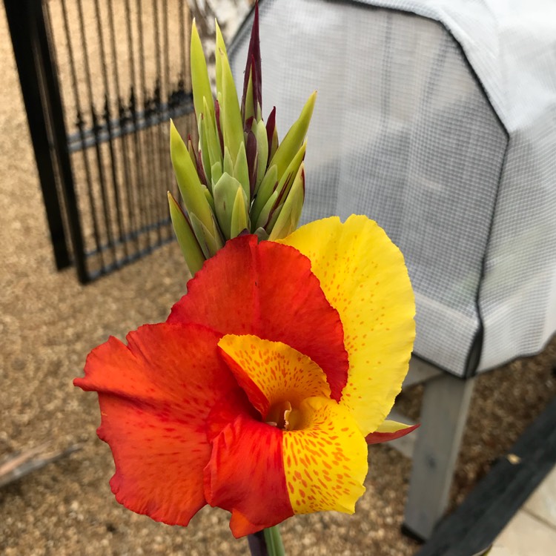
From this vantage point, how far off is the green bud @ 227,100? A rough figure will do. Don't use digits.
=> thirty-four centimetres
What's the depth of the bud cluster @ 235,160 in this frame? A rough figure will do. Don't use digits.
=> thirty-four centimetres
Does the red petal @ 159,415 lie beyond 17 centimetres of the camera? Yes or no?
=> yes
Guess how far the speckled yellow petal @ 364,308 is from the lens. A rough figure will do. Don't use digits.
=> thirty-six centimetres
